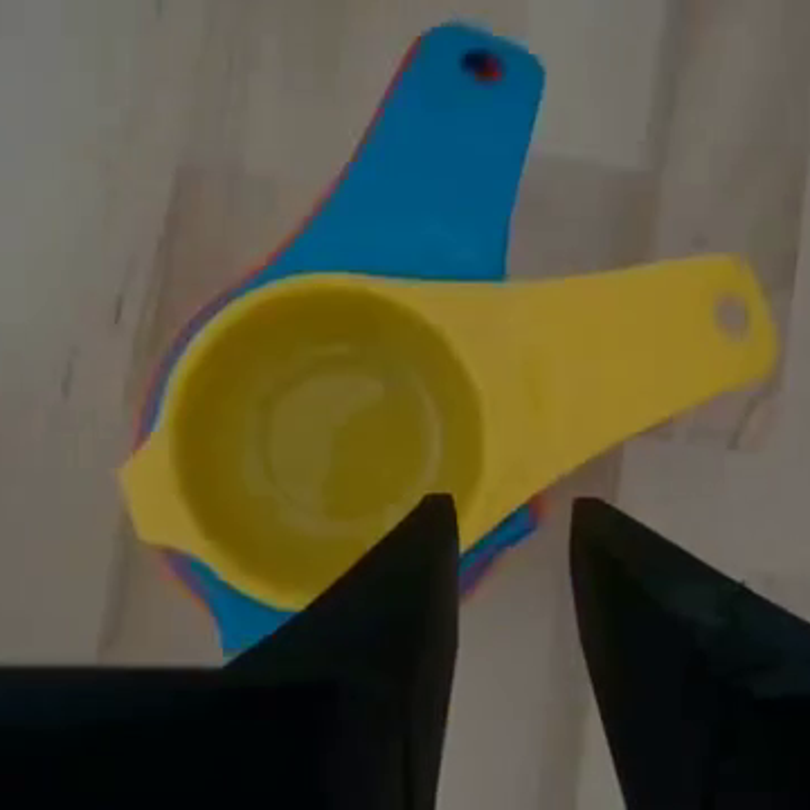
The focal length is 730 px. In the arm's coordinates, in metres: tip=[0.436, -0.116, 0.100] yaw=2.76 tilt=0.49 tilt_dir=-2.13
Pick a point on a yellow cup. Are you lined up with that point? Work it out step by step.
Yellow cup: at (327, 439)
Where the gripper would land: (490, 531)
Gap right in the picture ~ -0.035 m
Gap up in the picture ~ 0.020 m
Picture right, in the arm's axes = (cos(yaw), sin(yaw)) = (cos(2.76), sin(2.76)) = (-0.928, 0.372)
Picture up, in the arm's axes = (-sin(yaw), cos(yaw)) = (-0.372, -0.928)
Move = gap right * picture right + gap up * picture up = -0.035 * (-0.928, 0.372) + 0.020 * (-0.372, -0.928) = (0.025, -0.032) m
Target = tip + move = (0.436, -0.116) + (0.025, -0.032) = (0.461, -0.148) m
Length of the move = sqrt(0.025**2 + (-0.032)**2) = 0.041 m
Lined up (within 0.02 m)? 0.041 >= 0.02, so no
